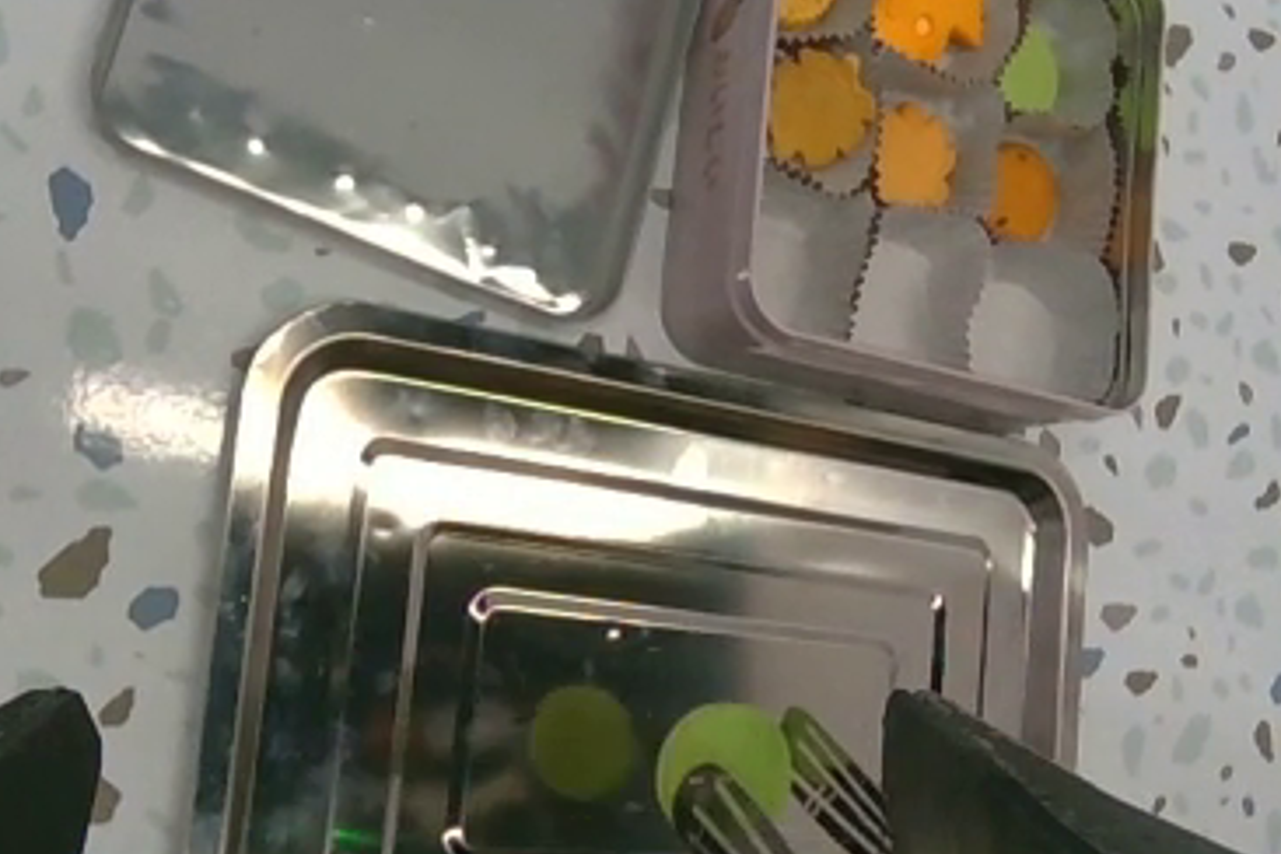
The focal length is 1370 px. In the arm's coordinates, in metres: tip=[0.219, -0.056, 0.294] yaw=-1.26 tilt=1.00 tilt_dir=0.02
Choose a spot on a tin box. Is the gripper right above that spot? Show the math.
Tin box: pixel (740, 99)
Spot straight below the gripper: (127, 656)
Error right in the image: about 0.188 m
Error up in the image: about 0.187 m
Image right, in the arm's axes = (cos(yaw), sin(yaw)) = (cos(-1.26), sin(-1.26)) = (0.306, -0.952)
Image up, in the arm's axes = (-sin(yaw), cos(yaw)) = (0.952, 0.306)
Move = error right * image right + error up * image up = 0.188 * (0.306, -0.952) + 0.187 * (0.952, 0.306) = (0.236, -0.122) m
Target = tip + move = (0.219, -0.056) + (0.236, -0.122) = (0.455, -0.178) m
Distance to move = sqrt(0.236^2 + (-0.122)^2) = 0.266 m
Lined up (within 0.02 m)? 0.266 >= 0.02, so no
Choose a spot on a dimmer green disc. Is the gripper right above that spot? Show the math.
Dimmer green disc: pixel (586, 747)
Spot straight below the gripper: (127, 656)
Error right in the image: about 0.152 m
Error up in the image: about -0.032 m
Image right, in the arm's axes = (cos(yaw), sin(yaw)) = (cos(-1.26), sin(-1.26)) = (0.306, -0.952)
Image up, in the arm's axes = (-sin(yaw), cos(yaw)) = (0.952, 0.306)
Move = error right * image right + error up * image up = 0.152 * (0.306, -0.952) + (-0.032) * (0.952, 0.306) = (0.016, -0.154) m
Target = tip + move = (0.219, -0.056) + (0.016, -0.154) = (0.235, -0.210) m
Distance to move = sqrt(0.016^2 + (-0.154)^2) = 0.155 m
Lined up (within 0.02 m)? 0.155 >= 0.02, so no
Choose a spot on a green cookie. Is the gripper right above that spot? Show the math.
Green cookie: pixel (726, 761)
Spot straight below the gripper: (127, 656)
Error right in the image: about 0.207 m
Error up in the image: about -0.038 m
Image right, in the arm's axes = (cos(yaw), sin(yaw)) = (cos(-1.26), sin(-1.26)) = (0.306, -0.952)
Image up, in the arm's axes = (-sin(yaw), cos(yaw)) = (0.952, 0.306)
Move = error right * image right + error up * image up = 0.207 * (0.306, -0.952) + (-0.038) * (0.952, 0.306) = (0.027, -0.209) m
Target = tip + move = (0.219, -0.056) + (0.027, -0.209) = (0.246, -0.265) m
Distance to move = sqrt(0.027^2 + (-0.209)^2) = 0.211 m
Lined up (within 0.02 m)? 0.211 >= 0.02, so no
